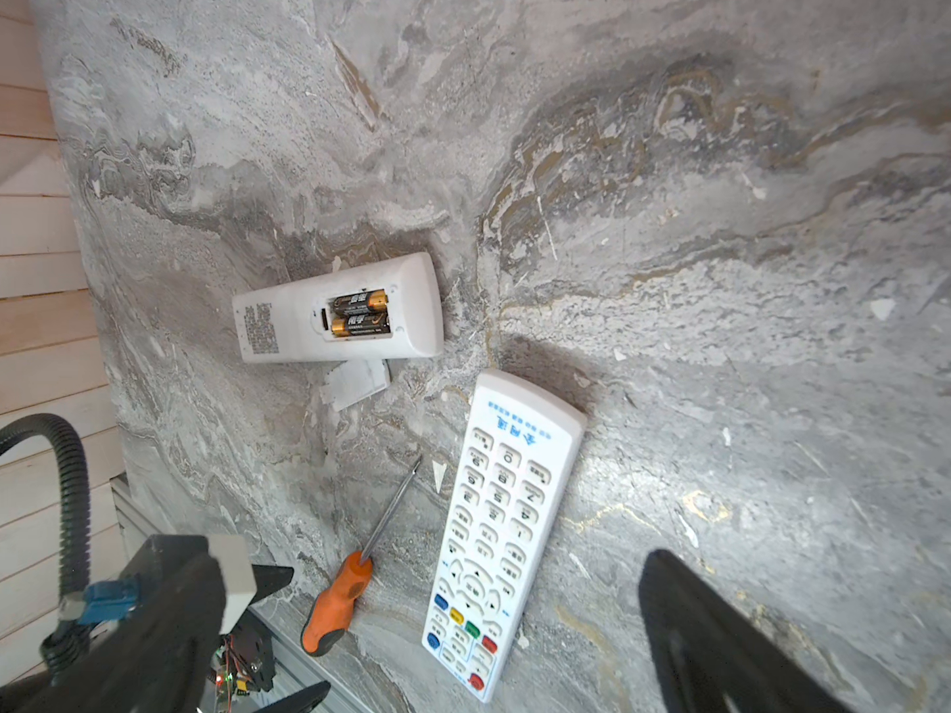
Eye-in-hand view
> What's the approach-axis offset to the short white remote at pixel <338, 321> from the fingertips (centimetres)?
16.5 centimeters
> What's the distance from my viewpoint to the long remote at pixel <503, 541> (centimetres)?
20.8 centimeters
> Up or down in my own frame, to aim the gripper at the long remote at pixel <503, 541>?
down
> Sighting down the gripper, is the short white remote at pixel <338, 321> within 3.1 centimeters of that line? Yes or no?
no
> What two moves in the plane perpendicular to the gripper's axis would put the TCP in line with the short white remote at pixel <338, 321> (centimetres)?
4.8 centimeters to the left, 2.3 centimeters down
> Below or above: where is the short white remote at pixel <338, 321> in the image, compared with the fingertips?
above
